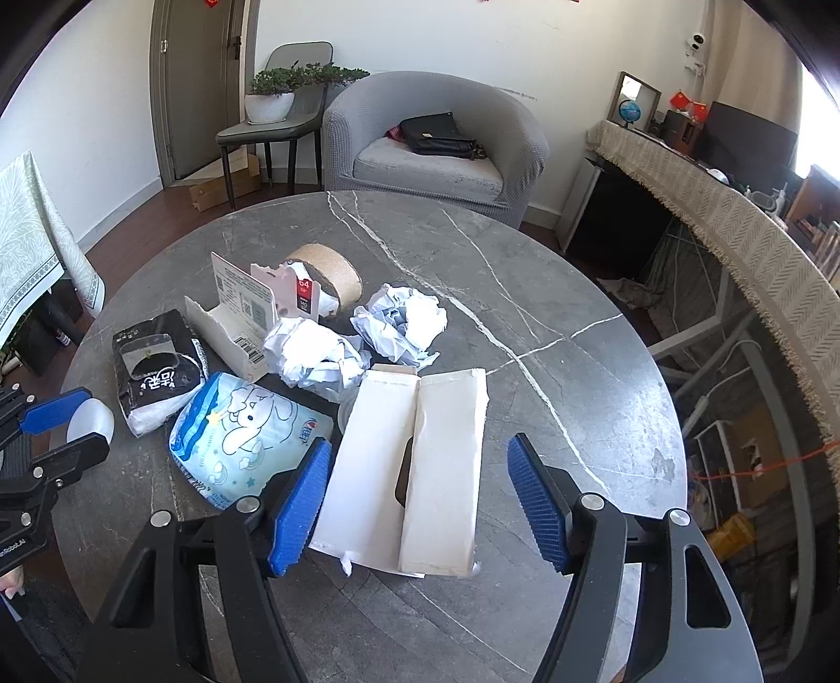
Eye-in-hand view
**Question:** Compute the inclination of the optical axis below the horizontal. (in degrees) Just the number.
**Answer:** 48

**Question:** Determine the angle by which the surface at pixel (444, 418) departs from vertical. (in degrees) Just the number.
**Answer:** 69

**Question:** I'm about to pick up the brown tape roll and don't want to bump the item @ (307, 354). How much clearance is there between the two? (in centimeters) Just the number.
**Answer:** 3.1

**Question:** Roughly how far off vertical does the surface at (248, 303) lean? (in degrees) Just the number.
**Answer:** 11

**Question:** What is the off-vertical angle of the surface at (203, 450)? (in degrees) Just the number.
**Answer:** 81

